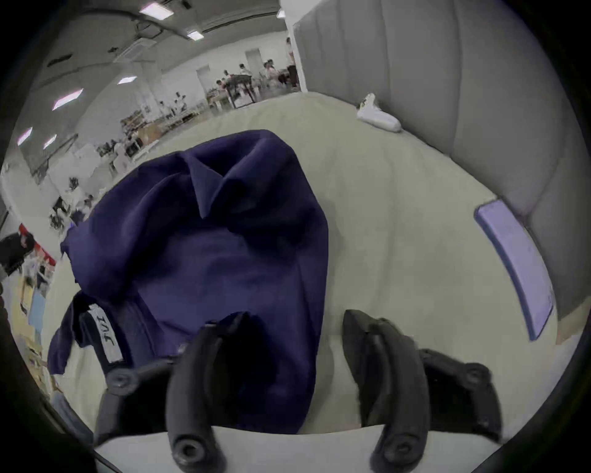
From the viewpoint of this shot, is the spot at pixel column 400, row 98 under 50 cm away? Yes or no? Yes.
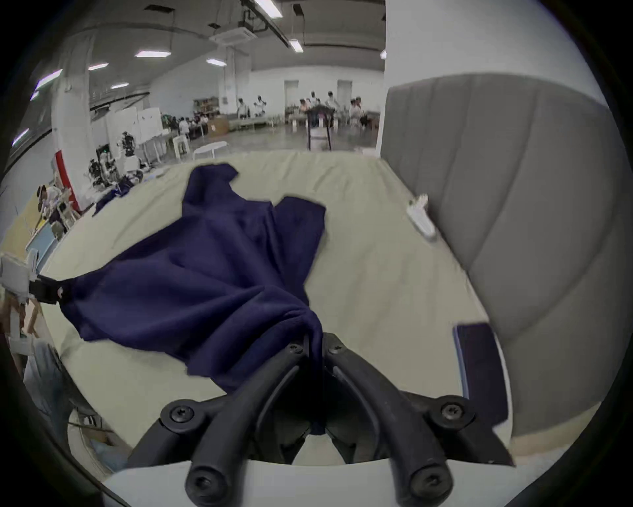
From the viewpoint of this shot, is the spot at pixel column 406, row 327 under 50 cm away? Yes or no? Yes.
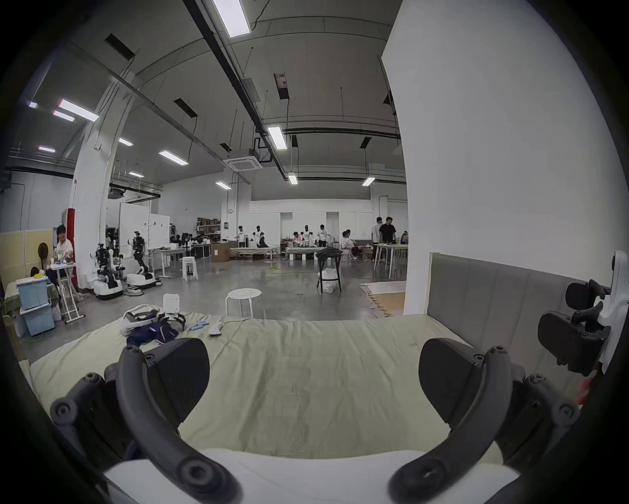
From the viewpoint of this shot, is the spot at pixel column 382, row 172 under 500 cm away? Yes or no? No.
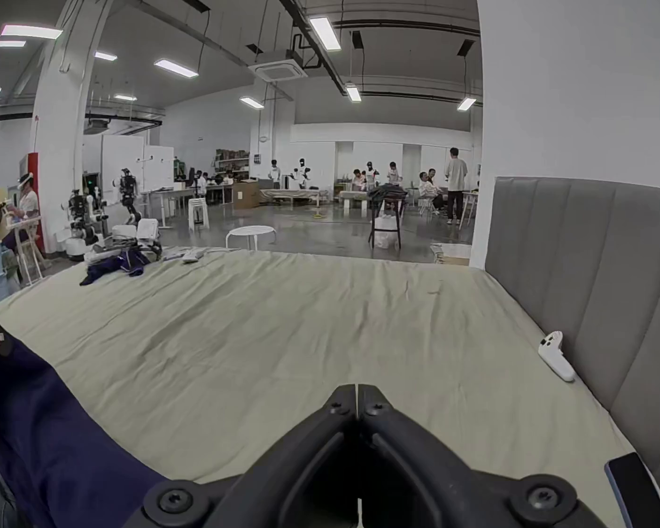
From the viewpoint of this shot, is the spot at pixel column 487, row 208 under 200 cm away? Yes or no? Yes.
